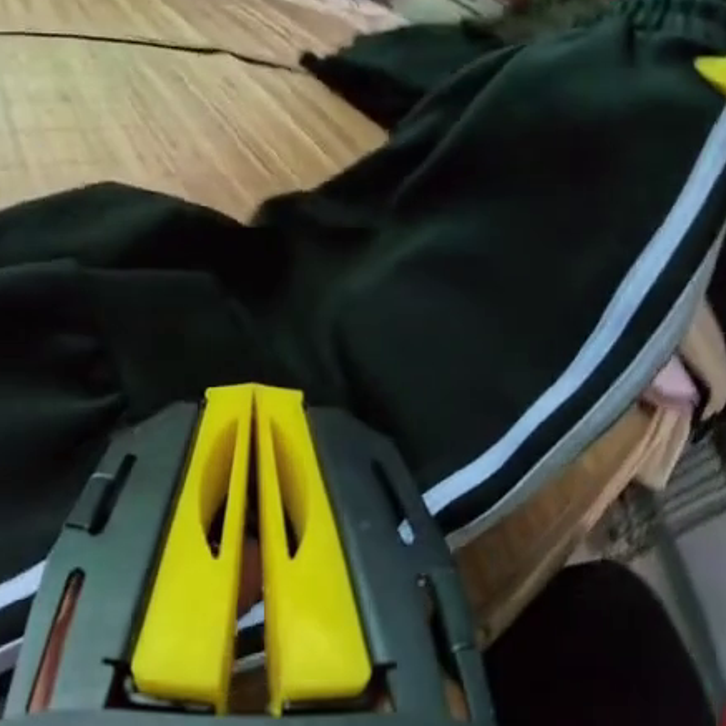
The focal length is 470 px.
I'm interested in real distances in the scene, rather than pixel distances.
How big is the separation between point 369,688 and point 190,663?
28mm

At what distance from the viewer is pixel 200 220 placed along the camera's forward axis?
10.97 inches

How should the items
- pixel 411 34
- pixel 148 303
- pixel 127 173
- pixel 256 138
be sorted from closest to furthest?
1. pixel 148 303
2. pixel 127 173
3. pixel 256 138
4. pixel 411 34

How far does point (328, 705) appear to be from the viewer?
0.058 meters

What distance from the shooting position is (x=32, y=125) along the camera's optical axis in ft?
1.088

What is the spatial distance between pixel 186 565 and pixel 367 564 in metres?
0.031

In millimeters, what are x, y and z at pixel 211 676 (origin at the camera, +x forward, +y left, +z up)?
(54, 19, -45)

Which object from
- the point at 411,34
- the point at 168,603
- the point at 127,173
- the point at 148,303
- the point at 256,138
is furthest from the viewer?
the point at 411,34

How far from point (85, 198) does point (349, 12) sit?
1.733m

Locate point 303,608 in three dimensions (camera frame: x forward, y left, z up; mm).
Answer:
(68, 8, -39)

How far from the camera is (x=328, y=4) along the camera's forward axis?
1.459 metres

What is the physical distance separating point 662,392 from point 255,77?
75.8 centimetres

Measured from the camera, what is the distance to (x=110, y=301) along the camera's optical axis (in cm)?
20.4

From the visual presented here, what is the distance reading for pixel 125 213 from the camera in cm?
26.3

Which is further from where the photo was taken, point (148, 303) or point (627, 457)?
point (627, 457)

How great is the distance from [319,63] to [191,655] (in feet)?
3.042

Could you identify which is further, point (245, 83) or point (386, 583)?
point (245, 83)

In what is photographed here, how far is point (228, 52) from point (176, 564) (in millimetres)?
825

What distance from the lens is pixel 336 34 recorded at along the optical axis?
113.2 cm

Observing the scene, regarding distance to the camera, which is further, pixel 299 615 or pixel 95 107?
pixel 95 107

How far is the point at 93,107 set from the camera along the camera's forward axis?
39.3cm

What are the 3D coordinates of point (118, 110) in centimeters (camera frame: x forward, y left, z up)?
(40.9, 24.0, 27.5)

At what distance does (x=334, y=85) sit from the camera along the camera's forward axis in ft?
2.537
